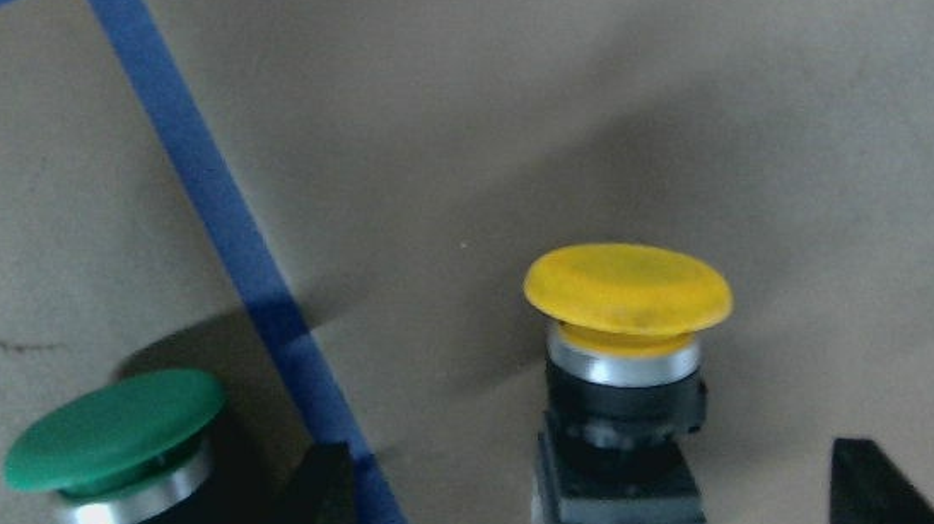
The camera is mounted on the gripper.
The yellow button at (x=654, y=294) sits 40 mm from the gripper's fingertips.
The gripper, to aim squarely at the green button at (x=123, y=432), must move in the image up.
The off-center distance of the green button at (x=123, y=432) from the gripper centerline is 88 mm to the left.
